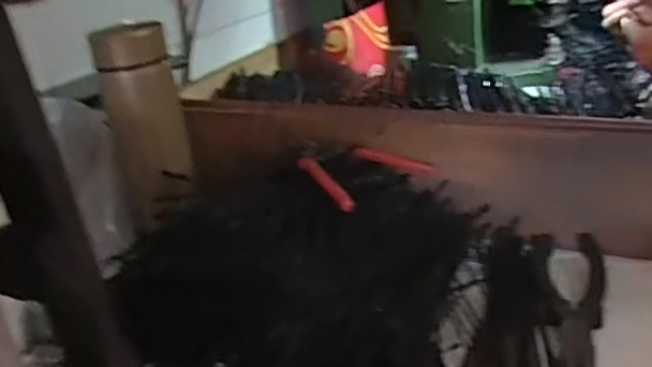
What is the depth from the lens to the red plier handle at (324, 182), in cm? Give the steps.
Edges: (301, 157), (353, 210)
Physical size parallel to the image plane ≈ 6.3 cm
Size in pixels = √((353 - 301)² + (210 - 157)²) = 74 px
Focal length ≈ 650 px
Depth = focal length · physical size / size in pixels = 650 · 6.3 / 74 = 55.3 cm
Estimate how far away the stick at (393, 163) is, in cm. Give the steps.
Edges: (352, 150), (434, 171)
Physical size parallel to the image plane ≈ 7.9 cm
Size in pixels = √((434 - 352)² + (171 - 150)²) = 85 px
Depth = focal length · physical size / size in pixels = 650 · 7.9 / 85 = 60.4 cm
